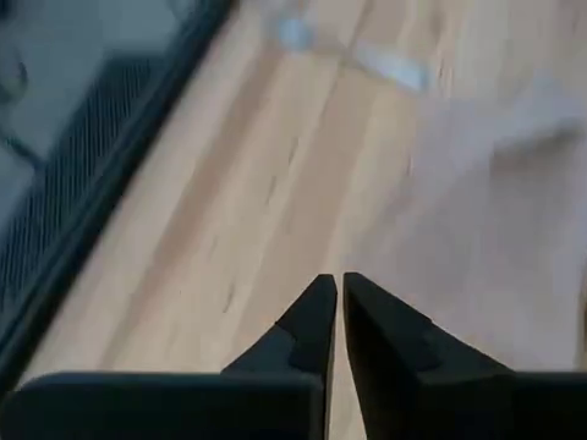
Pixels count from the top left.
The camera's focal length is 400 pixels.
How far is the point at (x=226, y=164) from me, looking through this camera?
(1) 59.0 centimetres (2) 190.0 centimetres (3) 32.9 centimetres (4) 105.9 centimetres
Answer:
3
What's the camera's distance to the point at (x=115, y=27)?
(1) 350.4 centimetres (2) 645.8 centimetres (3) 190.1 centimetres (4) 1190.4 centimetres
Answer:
3
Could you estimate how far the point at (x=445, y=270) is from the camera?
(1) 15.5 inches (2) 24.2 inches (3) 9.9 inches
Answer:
3
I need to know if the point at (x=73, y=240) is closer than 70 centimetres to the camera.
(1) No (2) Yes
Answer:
2
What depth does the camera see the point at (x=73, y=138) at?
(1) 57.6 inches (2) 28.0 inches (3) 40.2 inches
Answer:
2
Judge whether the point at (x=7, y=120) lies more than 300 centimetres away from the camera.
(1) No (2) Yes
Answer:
1
